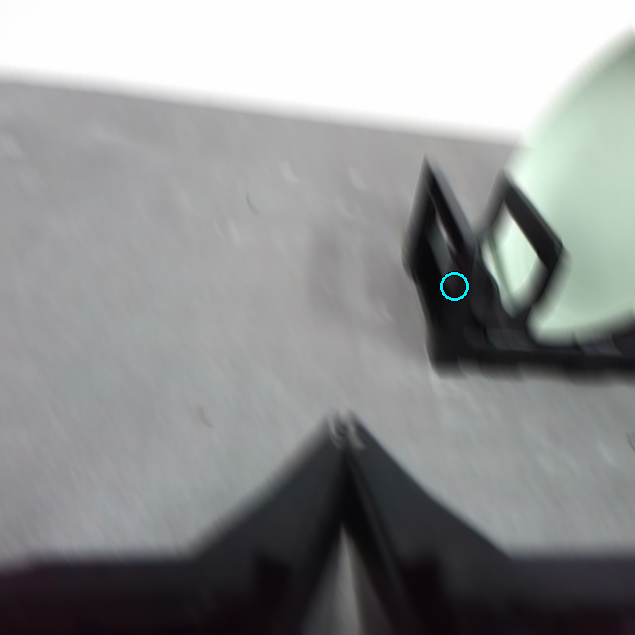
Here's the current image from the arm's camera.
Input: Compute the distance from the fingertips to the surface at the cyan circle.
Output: Something like 0.19m.
